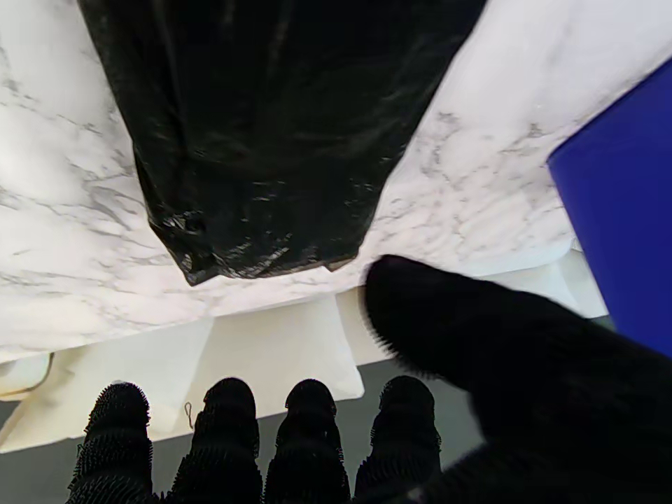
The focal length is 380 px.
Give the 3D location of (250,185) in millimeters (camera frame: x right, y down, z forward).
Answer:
(-38, -29, 166)

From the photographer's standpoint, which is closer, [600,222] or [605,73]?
[605,73]

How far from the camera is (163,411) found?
0.450 m

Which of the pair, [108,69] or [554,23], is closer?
[108,69]

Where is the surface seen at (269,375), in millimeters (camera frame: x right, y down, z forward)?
(-90, 167, 508)

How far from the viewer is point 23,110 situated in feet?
0.351

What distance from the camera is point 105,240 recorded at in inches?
7.58

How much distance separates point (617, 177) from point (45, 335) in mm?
428

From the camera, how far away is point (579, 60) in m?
0.176

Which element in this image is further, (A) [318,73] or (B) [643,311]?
(B) [643,311]

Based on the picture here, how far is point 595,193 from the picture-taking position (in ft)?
0.768

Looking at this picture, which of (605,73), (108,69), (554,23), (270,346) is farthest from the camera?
(270,346)

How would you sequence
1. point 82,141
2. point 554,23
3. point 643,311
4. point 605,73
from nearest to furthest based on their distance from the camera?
1. point 82,141
2. point 554,23
3. point 605,73
4. point 643,311

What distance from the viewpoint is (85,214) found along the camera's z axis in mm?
166

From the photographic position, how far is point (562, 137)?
0.246 metres

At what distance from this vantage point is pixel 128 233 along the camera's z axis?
194 mm

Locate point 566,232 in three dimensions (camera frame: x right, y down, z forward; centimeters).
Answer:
(29.4, -2.5, 53.1)

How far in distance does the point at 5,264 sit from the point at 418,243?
316 millimetres

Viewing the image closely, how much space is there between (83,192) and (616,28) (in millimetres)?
225

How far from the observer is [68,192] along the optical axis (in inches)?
5.85

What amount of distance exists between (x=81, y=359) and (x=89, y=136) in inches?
16.68

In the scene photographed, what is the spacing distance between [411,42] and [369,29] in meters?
0.015
